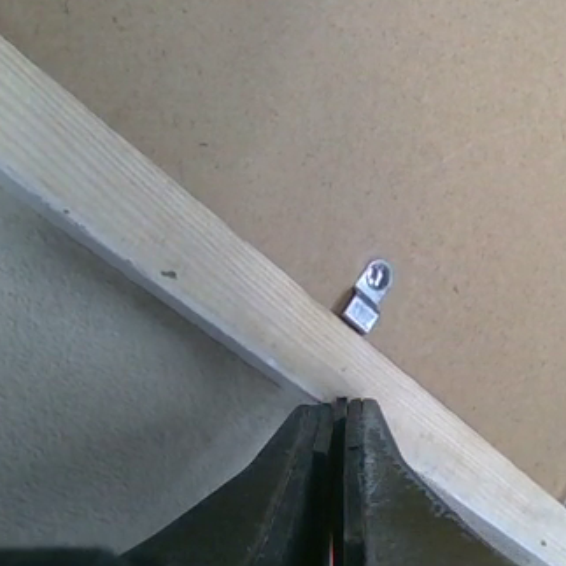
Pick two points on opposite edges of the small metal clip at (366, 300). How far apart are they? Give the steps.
Actual span ≈ 1.6 cm
Opposite edges: (354, 328), (385, 261)
Span in pixels = √((385 − 354)² + (328 − 261)²) = 74 px
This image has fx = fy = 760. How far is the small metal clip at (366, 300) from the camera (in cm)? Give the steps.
Depth = focal length × actual span ÷ span in pixels = 760 × 1.6 ÷ 74 = 16.4 cm
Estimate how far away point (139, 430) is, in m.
0.145
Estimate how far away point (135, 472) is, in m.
0.146
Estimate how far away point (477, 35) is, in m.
0.165
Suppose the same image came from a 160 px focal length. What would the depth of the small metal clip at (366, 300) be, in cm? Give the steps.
Depth = focal length × actual span ÷ span in pixels = 160 × 1.6 ÷ 74 = 3.5 cm
